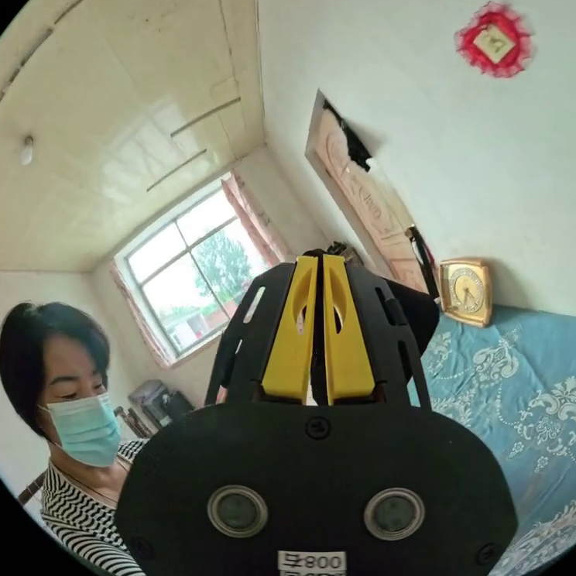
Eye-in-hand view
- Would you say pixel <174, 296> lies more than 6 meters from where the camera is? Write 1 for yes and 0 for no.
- 0
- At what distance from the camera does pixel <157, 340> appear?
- ~3.47 meters
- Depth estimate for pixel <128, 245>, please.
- ~3.47 meters
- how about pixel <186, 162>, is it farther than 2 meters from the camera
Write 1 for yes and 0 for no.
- 1
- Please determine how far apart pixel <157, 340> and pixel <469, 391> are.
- ~4.17 meters
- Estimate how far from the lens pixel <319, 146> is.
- ~1.90 meters
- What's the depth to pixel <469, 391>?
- ~0.60 meters
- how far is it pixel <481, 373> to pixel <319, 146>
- ~2.27 meters
